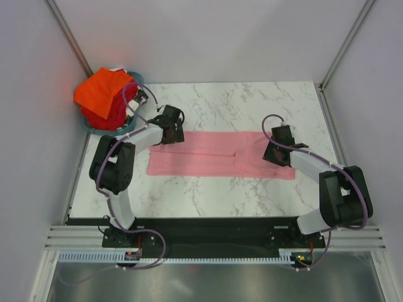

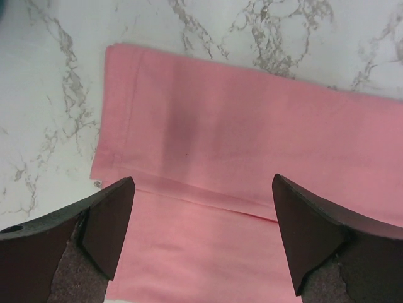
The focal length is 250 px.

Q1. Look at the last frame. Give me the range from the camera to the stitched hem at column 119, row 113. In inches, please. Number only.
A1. 7.9

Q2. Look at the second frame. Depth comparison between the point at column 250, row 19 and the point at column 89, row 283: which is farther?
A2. point at column 250, row 19

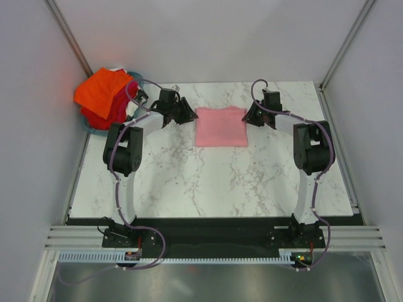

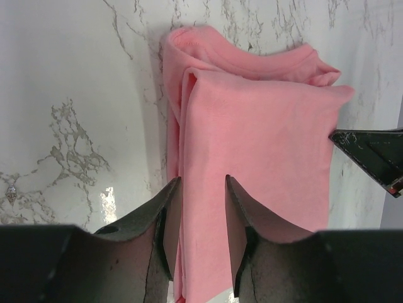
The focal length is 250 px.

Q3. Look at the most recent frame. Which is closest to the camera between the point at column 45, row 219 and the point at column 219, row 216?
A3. point at column 45, row 219

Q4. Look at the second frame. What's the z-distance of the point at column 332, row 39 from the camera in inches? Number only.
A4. 7.3

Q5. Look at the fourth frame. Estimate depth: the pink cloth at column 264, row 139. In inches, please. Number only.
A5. 8.6

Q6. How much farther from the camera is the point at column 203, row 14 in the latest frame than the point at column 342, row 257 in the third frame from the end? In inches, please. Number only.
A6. 4.3

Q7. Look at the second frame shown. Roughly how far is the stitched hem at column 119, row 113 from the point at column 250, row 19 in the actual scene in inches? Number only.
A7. 5.0

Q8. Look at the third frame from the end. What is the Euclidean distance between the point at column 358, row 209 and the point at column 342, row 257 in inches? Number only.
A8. 6.3

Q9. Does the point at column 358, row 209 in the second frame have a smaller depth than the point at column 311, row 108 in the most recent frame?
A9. yes

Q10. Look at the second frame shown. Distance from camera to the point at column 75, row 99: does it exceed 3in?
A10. yes

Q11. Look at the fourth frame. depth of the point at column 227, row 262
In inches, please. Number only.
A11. 8.6

